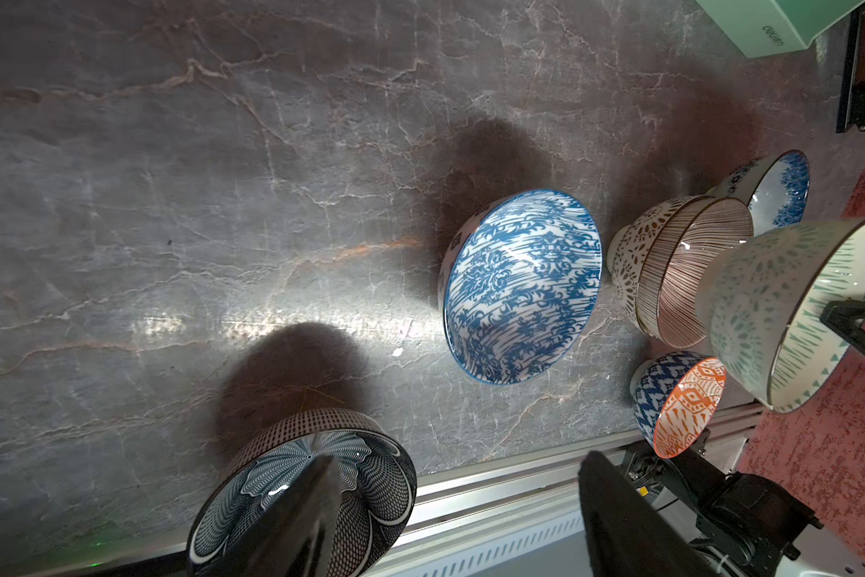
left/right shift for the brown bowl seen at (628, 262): 5.2 inches right
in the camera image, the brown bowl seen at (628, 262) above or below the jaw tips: above
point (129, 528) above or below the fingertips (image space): below
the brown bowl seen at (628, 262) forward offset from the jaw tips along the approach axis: 6.9 inches
